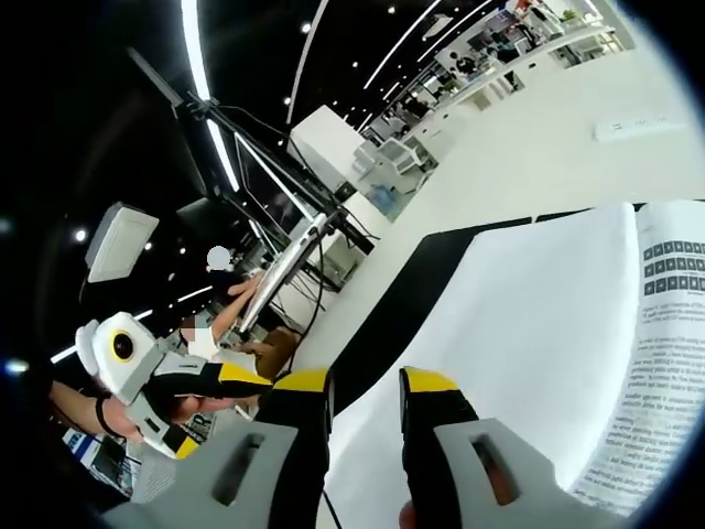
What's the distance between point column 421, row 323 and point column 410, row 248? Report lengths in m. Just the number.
0.169
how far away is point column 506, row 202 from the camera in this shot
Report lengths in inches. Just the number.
9.0
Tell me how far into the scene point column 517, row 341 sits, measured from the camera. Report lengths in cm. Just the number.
11.9
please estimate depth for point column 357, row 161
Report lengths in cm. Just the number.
369.4
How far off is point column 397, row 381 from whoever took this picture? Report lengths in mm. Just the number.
183
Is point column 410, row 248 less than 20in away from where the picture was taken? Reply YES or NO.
YES
